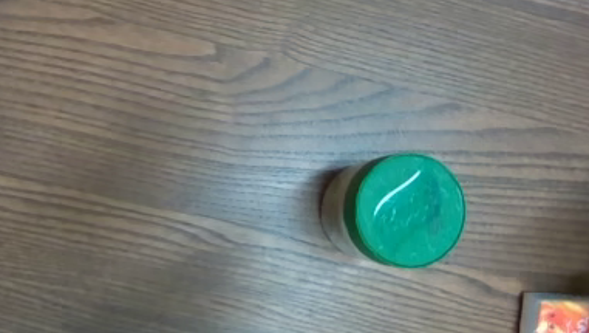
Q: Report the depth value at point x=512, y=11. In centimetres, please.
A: 40.3 cm from the camera.
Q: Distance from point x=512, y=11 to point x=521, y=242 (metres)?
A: My estimate is 0.176 m.
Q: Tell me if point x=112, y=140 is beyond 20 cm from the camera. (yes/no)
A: Yes
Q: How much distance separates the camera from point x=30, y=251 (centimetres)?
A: 32.6 cm, roughly.
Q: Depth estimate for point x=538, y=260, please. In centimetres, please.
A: Roughly 38.9 cm from the viewpoint.
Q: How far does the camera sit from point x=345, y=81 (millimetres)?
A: It's roughly 375 mm from the lens.
